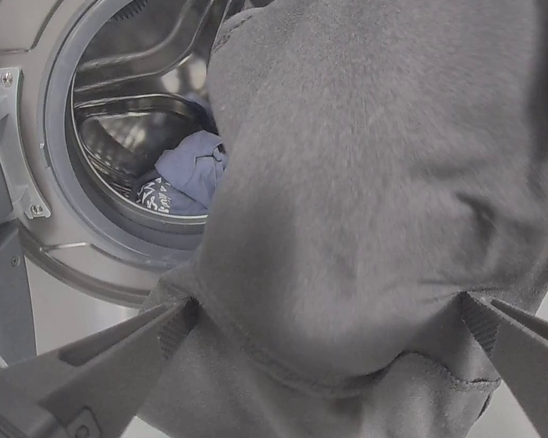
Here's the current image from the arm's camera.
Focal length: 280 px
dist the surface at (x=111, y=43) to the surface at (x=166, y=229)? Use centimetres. About 32.5 cm.
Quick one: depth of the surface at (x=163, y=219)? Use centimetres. About 35.8 cm.
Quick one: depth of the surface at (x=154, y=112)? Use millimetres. About 476 mm.
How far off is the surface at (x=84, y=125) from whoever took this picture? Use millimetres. About 444 mm.
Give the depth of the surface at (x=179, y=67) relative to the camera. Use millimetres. About 431 mm.
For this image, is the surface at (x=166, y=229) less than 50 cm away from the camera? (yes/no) Yes.
